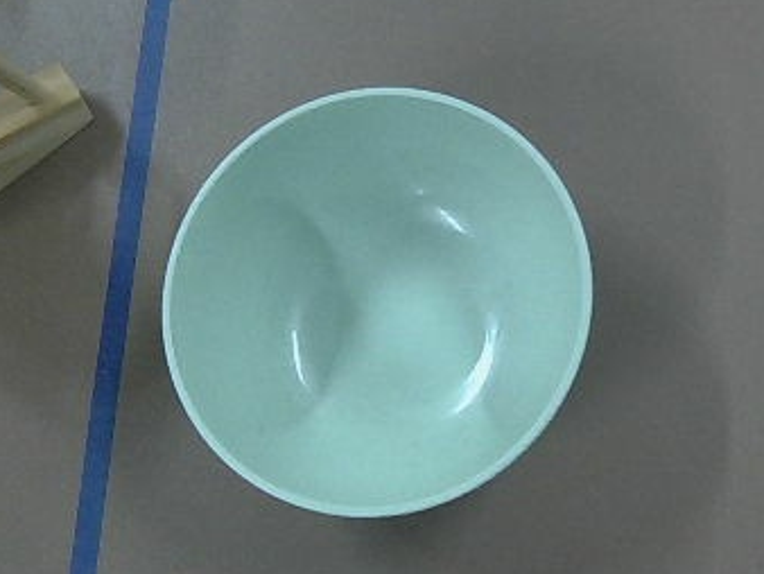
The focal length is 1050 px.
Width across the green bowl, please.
133 millimetres.

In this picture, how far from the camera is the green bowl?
371 millimetres.

